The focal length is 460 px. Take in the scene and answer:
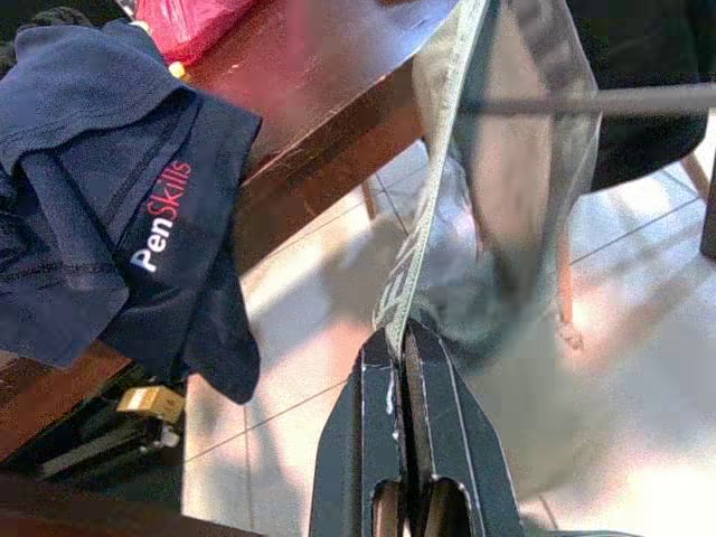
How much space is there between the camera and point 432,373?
8.2cm

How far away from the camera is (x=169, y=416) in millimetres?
1150

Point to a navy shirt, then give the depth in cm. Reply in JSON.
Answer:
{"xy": [124, 213], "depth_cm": 28.4}

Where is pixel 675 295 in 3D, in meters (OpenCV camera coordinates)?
(0.556, 0.050, 0.794)

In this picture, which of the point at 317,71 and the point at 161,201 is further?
the point at 317,71

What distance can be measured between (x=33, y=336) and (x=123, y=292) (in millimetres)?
84

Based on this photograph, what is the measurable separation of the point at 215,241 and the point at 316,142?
0.10 m

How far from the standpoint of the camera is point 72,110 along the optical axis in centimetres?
27.9

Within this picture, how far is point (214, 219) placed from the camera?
0.31 m

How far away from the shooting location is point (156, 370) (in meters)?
0.36

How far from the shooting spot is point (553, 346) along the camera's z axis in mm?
846

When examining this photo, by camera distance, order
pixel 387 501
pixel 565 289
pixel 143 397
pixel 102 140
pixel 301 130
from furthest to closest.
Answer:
1. pixel 143 397
2. pixel 565 289
3. pixel 301 130
4. pixel 102 140
5. pixel 387 501

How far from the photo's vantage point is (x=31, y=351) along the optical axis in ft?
1.04

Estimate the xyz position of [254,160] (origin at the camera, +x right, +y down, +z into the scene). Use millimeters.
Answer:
(-82, -82, 346)

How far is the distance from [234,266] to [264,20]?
0.39 metres

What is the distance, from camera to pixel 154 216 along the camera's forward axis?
293 mm

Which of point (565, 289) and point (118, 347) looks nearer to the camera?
point (118, 347)
